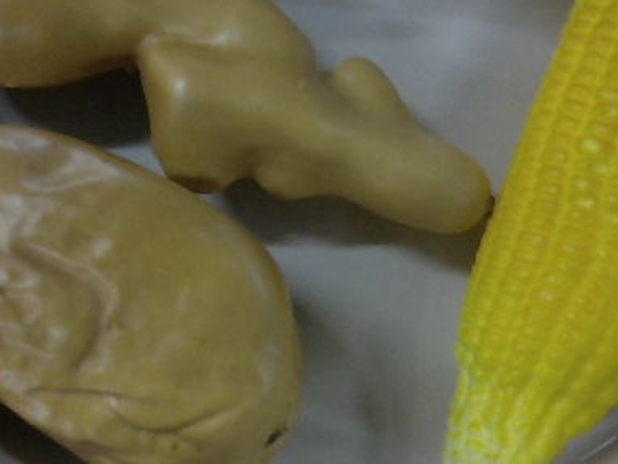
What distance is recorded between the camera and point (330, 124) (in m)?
0.170

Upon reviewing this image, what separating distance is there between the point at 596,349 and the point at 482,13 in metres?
0.095

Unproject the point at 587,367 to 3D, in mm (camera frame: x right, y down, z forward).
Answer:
(59, 29, 161)

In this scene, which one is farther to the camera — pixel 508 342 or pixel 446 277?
pixel 446 277

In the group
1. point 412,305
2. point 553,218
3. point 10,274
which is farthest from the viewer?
point 412,305

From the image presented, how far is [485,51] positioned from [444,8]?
16mm

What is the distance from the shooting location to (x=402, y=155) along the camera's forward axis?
0.173 metres

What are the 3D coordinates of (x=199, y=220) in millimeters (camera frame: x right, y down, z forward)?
(-20, -2, 139)

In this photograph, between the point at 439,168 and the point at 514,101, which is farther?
the point at 514,101

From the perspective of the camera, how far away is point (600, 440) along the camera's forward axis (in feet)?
0.625

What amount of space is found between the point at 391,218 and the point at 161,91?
2.39 inches

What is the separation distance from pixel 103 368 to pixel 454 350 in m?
0.096

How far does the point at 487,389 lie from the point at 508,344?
0.036 feet

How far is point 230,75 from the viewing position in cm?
16.6

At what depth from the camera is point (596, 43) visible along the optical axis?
16.7 centimetres

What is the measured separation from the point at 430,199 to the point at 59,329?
87 mm

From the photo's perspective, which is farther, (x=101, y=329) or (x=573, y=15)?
(x=573, y=15)

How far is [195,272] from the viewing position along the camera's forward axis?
135mm

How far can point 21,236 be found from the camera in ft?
0.429

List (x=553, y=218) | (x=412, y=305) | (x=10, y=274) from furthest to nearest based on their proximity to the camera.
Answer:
1. (x=412, y=305)
2. (x=553, y=218)
3. (x=10, y=274)

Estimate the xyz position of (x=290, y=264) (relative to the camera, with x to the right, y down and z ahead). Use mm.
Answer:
(-5, 8, 192)

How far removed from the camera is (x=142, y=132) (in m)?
0.194

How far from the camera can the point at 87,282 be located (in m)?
0.131
